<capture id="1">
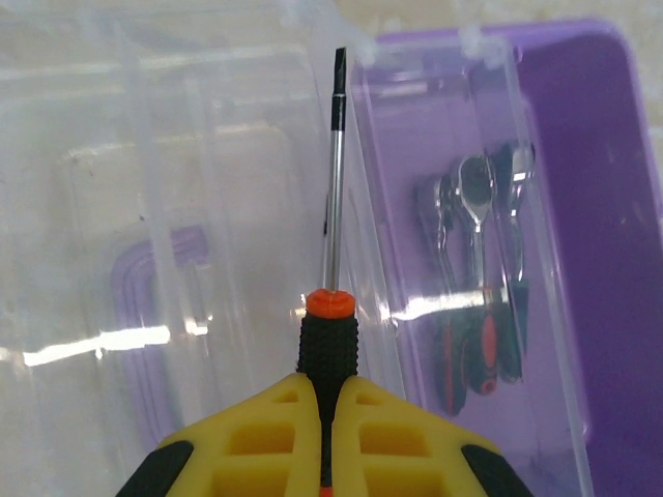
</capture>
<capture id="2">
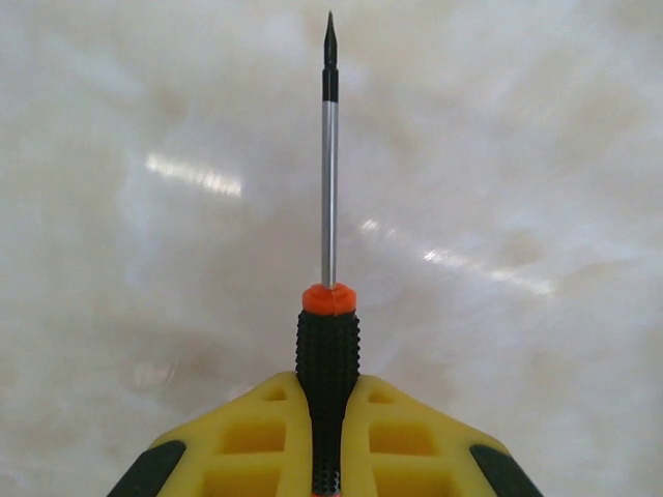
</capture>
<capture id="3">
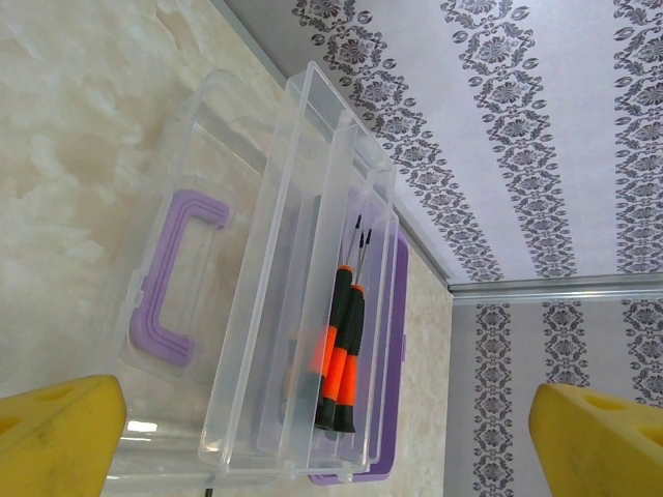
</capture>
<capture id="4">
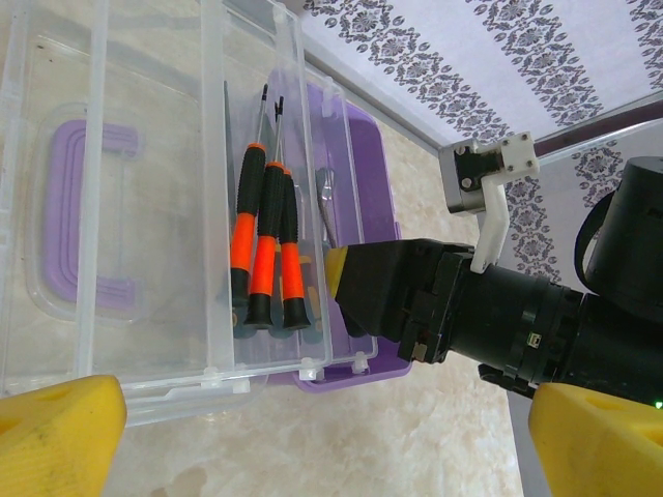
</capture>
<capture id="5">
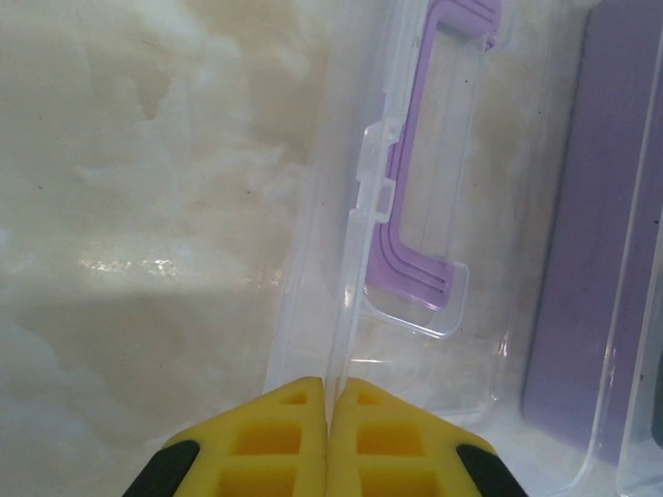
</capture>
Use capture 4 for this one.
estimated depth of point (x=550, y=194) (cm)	75
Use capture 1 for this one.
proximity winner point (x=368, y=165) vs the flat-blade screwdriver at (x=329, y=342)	flat-blade screwdriver at (x=329, y=342)
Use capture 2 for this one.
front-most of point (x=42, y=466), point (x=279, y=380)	point (x=279, y=380)
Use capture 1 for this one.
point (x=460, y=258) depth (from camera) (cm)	26
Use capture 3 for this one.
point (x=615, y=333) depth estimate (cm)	74
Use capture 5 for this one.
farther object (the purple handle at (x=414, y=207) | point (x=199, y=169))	purple handle at (x=414, y=207)
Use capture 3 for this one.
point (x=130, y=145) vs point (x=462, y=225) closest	point (x=130, y=145)
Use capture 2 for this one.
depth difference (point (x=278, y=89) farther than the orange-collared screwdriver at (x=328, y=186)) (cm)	4
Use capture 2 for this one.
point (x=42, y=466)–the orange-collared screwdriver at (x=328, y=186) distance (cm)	13
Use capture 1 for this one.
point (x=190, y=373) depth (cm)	23
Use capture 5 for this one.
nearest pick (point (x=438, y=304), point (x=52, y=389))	point (x=52, y=389)
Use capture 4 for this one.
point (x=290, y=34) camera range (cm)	27
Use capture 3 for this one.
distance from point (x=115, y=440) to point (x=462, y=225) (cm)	69
